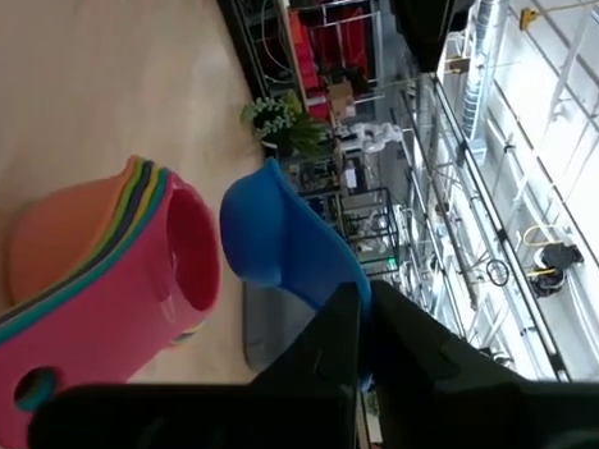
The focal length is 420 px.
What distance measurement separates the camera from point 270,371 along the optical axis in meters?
0.06

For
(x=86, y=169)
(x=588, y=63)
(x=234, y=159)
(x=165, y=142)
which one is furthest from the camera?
(x=588, y=63)

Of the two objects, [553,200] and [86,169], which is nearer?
[86,169]

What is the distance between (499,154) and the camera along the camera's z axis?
4.61 metres

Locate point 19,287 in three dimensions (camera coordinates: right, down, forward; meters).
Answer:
(-0.110, 0.025, 0.166)

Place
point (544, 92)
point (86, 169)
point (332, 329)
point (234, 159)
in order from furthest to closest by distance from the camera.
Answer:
point (544, 92) > point (234, 159) > point (86, 169) > point (332, 329)

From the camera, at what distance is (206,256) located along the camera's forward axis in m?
0.21

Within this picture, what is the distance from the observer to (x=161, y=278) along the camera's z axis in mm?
154

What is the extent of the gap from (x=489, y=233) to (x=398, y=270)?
3.672 ft

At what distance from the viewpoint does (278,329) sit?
449 millimetres

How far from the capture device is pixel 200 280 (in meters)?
0.20

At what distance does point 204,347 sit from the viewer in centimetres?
34.7

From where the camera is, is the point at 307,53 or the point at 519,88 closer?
the point at 307,53

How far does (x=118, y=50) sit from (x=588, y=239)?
4.19 meters

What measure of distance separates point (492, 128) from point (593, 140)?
145.0cm

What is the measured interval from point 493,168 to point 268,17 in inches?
120.14

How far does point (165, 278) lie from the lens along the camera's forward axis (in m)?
0.16

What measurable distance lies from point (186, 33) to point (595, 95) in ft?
12.62

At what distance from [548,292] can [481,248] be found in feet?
2.91

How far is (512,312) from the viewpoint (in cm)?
429.5

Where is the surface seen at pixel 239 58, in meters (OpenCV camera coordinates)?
(-0.096, -0.271, 0.681)

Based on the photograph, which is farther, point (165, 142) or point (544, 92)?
point (544, 92)

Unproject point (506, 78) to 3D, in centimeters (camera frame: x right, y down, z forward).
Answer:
(222.0, -156.5, 433.8)
